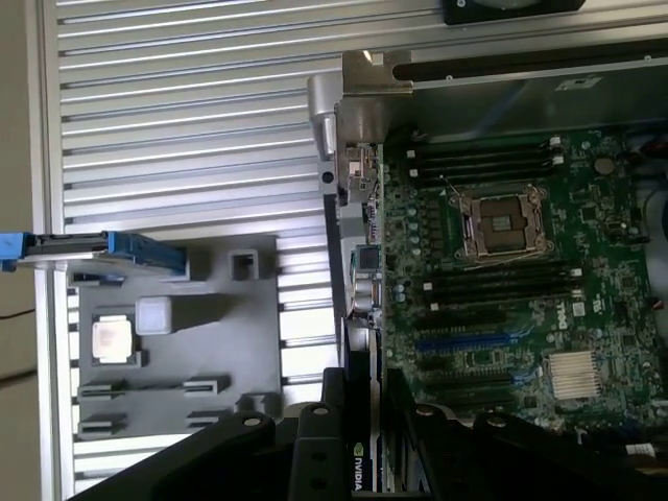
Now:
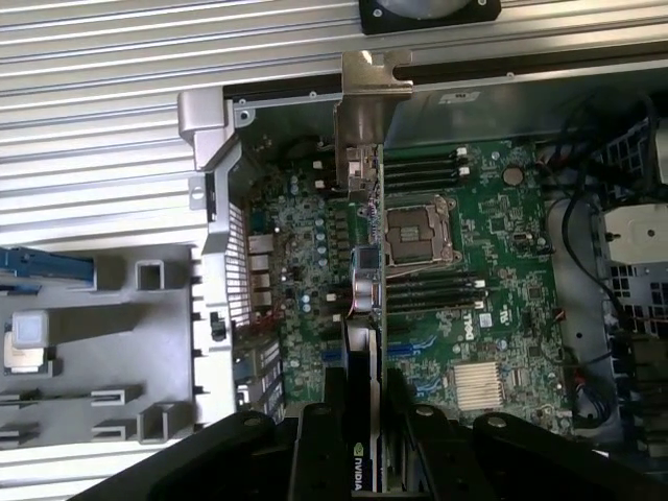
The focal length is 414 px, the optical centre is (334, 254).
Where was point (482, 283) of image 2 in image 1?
[579, 272]
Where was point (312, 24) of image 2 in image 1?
[394, 14]
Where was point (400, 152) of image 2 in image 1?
[492, 142]
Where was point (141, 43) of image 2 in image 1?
[221, 33]
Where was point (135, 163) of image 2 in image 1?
[217, 153]
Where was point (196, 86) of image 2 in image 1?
[279, 76]
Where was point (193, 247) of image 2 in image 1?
[278, 238]
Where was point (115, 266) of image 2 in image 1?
[202, 256]
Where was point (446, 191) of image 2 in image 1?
[537, 181]
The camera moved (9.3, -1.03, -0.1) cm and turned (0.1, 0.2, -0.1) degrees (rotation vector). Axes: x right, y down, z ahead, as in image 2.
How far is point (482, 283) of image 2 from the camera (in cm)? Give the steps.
Same point in image 1: (579, 272)
Lens distortion: small
Corrected for the turn = (579, 272) rotated by (-0.1, -0.2, 0.1) degrees = (577, 273)
Disparity in x = 577 - 482 = 95 px
Pixels from centre = 577 - 334 = 243 px
Depth = (focal length * move right - pixels from centre * move ahead) / disparity = (414 * 9.3 - 243 * (-0.1)) / 95 = (3850.2 - (-24.3)) / 95 = 3874.5 / 95 = 40.8 cm
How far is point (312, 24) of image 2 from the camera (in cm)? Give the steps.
Same point in image 1: (394, 14)
Lens distortion: small
Corrected for the turn = (394, 14) rotated by (-0.1, -0.2, 0.1) degrees = (393, 15)
Disparity in x = 393 - 312 = 81 px
Pixels from centre = 393 - 334 = 59 px
Depth = (focal length * move right - pixels from centre * move ahead) / disparity = (414 * 9.3 - 59 * (-0.1)) / 81 = (3850.2 - (-5.9)) / 81 = 3856.1 / 81 = 47.6 cm
